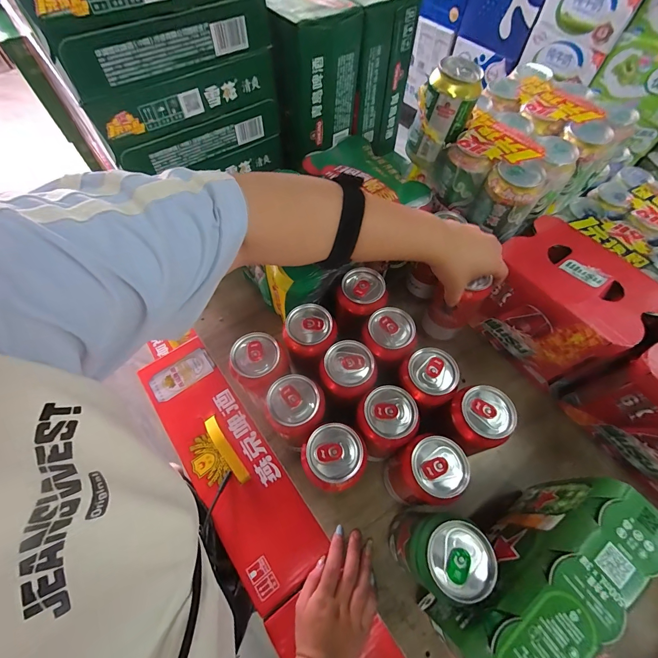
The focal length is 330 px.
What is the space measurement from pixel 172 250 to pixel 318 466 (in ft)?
0.74

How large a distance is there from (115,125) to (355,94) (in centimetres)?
40.0

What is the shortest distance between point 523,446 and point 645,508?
0.632 ft

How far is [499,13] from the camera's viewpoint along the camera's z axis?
145.5 cm

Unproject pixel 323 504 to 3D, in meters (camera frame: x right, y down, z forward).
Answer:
(-0.007, 0.232, 0.436)

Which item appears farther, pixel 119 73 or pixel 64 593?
pixel 119 73

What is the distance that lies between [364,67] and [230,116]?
0.25 metres

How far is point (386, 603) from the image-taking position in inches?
15.07

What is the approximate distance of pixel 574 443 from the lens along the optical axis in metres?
0.46

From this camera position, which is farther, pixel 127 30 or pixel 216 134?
pixel 216 134

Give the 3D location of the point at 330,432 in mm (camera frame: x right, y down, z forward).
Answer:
(2, 102, 325)

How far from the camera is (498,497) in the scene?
43.6 centimetres

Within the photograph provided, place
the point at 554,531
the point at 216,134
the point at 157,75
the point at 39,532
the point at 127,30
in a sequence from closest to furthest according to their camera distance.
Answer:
the point at 39,532 < the point at 554,531 < the point at 127,30 < the point at 157,75 < the point at 216,134

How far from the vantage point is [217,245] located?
0.23 m

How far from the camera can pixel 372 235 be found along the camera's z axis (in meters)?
0.30

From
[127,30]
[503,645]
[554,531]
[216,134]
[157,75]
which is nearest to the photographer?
[503,645]

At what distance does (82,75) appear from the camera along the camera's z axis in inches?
15.17

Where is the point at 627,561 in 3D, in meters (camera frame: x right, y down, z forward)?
(0.235, 0.183, 0.260)

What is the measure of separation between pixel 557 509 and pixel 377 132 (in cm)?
70.2

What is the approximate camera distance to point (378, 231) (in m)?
0.30

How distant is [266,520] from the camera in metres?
0.46

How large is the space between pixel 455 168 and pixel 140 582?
1.670ft
